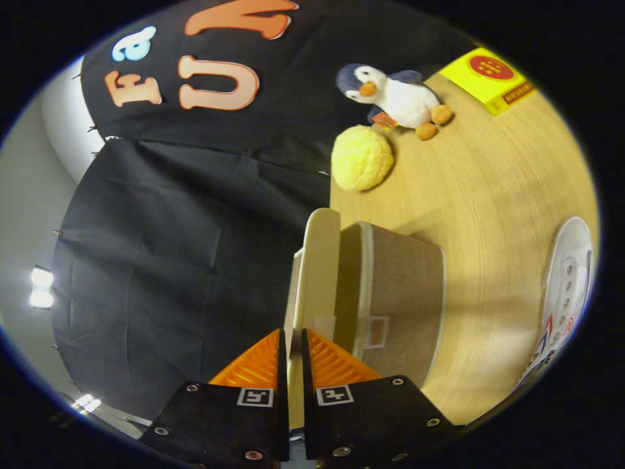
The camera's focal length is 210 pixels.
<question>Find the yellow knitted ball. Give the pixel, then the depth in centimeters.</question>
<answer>362,158, 44.8 cm</answer>
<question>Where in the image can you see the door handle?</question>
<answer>I'd need a view that shows the door handle, and this one doesn't.</answer>
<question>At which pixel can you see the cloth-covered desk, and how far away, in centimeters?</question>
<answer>I can't find the cloth-covered desk in this picture.</answer>
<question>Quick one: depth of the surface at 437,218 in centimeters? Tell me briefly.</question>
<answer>I'd say 34.0 cm.</answer>
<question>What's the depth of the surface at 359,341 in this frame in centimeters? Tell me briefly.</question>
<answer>Depth: 18.1 cm.</answer>
